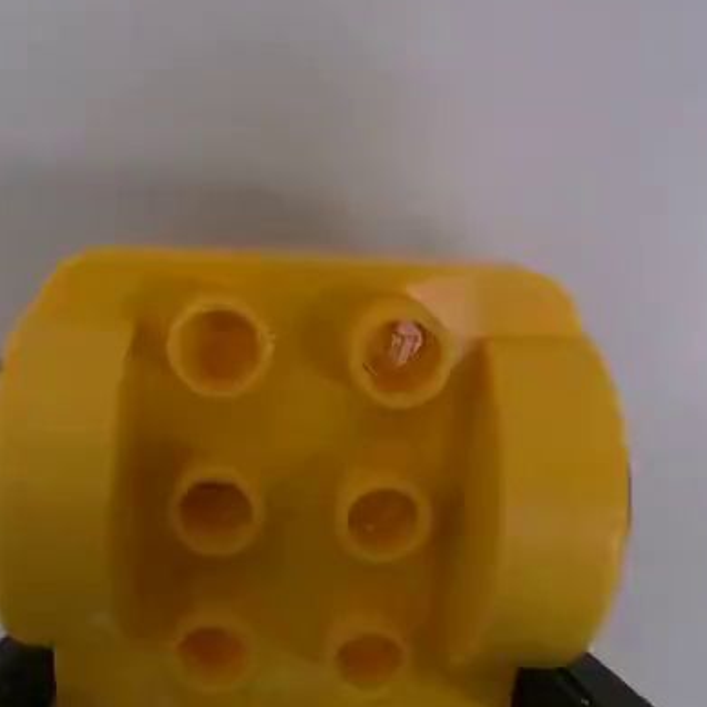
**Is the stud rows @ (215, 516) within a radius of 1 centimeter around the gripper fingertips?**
No.

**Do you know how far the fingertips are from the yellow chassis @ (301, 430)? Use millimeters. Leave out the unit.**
42

